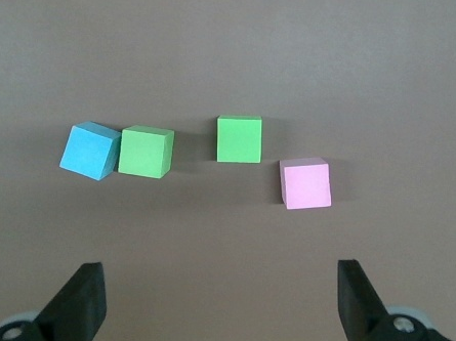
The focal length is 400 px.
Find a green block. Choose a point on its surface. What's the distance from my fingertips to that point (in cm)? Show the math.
Where the fingertips would meet: at (222, 266), depth ≈ 16.4 cm
Green block: at (147, 146), depth ≈ 53.8 cm
Forward = object depth - fingertip depth = 53.8 - 16.4 = 37.4 cm
Right of the fingertips ≈ -12.6 cm
Down from the fingertips ≈ -2.6 cm
Total distance = √(forward² + right² + down²) = √(37.4² + (-12.6)² + (-2.6)²) = 39.6 cm
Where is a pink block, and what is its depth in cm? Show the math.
Pixel: (303, 176)
Edges: (282, 185), (329, 181)
Size in pixels = √((329 - 282)² + (185 - 181)²) = 47 px
Real size ≈ 6.5 cm
Depth = focal length · real size / size in pixels = 400 · 6.5 / 47 = 55.3 cm
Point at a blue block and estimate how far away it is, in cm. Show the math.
Pixel: (94, 143)
Edges: (68, 142), (116, 158)
Size in pixels = √((116 - 68)² + (158 - 142)²) = 51 px
Real size ≈ 6.8 cm
Depth = focal length · real size / size in pixels = 400 · 6.8 / 51 = 53.3 cm
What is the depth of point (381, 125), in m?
0.598
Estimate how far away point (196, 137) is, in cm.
60.0
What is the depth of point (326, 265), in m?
0.619
